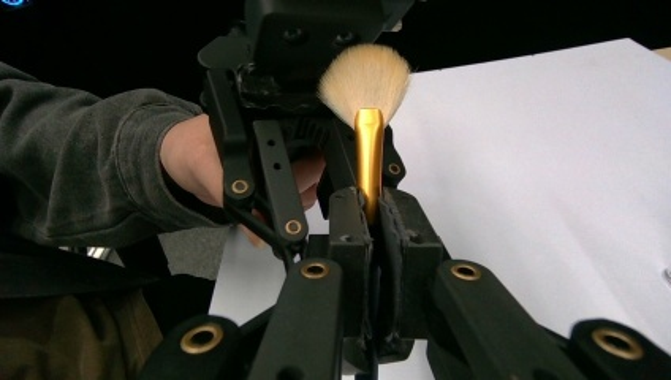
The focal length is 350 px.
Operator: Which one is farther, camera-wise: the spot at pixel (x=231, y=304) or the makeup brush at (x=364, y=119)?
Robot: spot at pixel (x=231, y=304)
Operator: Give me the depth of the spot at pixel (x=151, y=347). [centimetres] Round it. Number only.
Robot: 34
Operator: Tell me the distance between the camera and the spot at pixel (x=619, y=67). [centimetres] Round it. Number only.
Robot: 41
